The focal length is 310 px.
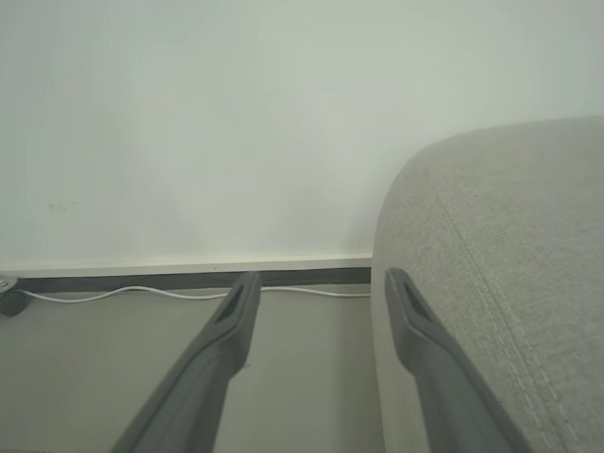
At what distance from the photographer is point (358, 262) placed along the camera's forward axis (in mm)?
591

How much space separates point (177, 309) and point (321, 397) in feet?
1.12

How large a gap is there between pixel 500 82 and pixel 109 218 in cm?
66.2

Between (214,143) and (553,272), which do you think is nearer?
(553,272)

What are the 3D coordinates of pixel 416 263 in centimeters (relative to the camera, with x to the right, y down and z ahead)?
(7.8, 2.5, 20.8)

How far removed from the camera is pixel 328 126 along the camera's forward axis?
455 millimetres

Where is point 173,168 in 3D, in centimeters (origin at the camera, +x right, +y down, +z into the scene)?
(-20.6, -9.2, 51.7)

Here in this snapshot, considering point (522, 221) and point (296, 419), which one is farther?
point (296, 419)

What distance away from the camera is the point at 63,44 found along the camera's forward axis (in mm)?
424

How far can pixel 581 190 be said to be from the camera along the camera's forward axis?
0.16m

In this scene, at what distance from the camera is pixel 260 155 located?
0.49m

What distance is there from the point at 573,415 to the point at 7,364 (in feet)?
2.63

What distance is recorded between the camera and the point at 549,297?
0.12 m

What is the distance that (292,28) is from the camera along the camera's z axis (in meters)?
0.39

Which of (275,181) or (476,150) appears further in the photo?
(275,181)

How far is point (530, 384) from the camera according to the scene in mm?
105

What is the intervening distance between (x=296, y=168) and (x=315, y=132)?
0.07m

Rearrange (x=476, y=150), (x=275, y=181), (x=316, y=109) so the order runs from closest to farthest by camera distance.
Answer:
(x=476, y=150) < (x=316, y=109) < (x=275, y=181)

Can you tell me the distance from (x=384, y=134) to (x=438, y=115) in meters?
0.08

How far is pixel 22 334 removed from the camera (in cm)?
61.1

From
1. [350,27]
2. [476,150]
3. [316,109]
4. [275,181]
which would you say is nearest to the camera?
[476,150]

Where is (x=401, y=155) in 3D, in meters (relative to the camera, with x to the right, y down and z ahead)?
(0.149, -0.107, 0.471)

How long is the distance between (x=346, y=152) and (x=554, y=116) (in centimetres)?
29.1
